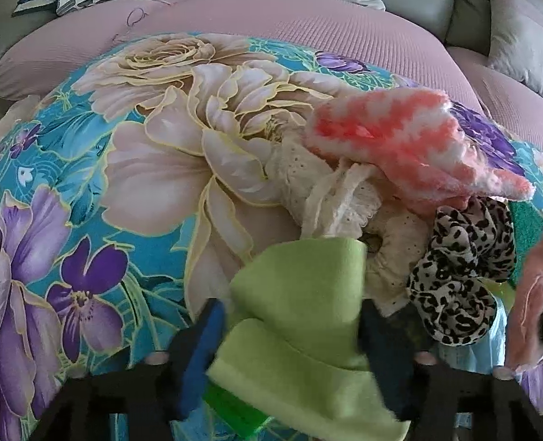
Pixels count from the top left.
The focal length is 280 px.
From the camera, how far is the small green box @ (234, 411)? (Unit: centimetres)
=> 10.3 cm
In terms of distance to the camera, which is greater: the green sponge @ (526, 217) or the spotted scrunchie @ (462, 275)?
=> The green sponge
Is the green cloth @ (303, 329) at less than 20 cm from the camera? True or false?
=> True
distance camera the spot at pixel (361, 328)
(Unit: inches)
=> 3.7 in
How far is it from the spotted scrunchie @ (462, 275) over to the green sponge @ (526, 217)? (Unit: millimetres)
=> 117 mm
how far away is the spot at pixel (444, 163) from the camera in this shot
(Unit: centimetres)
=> 9.5 cm
